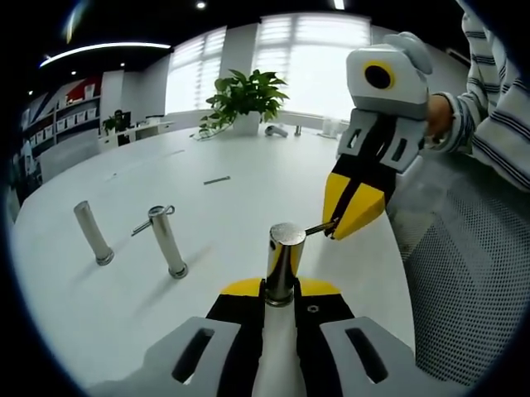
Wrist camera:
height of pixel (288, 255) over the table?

It's 5.5 cm up.

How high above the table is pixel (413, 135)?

Its height is 13.3 cm.

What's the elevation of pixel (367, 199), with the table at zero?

It's 7.8 cm up.

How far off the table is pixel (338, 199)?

It's 6.9 cm up.

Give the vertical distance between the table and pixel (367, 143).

It's 11.2 cm up.

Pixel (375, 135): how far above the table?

Its height is 12.1 cm.

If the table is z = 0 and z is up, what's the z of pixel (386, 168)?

Its height is 10.0 cm.

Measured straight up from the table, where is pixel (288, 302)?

It's 0.0 cm up.

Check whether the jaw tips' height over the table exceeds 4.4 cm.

No.

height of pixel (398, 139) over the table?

Its height is 12.4 cm.

